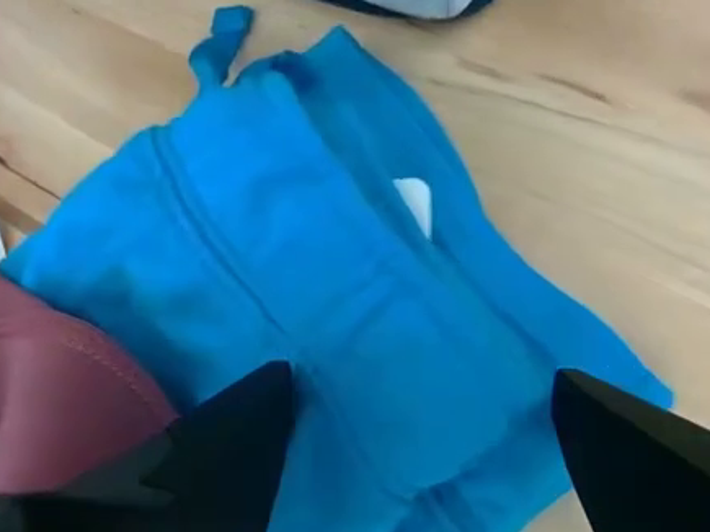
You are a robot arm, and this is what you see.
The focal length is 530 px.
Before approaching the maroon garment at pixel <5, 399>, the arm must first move 3.5 inches left and 0.2 inches down.
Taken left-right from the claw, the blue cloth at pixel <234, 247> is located 1.6 inches left.
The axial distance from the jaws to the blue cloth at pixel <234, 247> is 0.6 inches.
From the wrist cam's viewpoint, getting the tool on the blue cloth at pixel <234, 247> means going up.
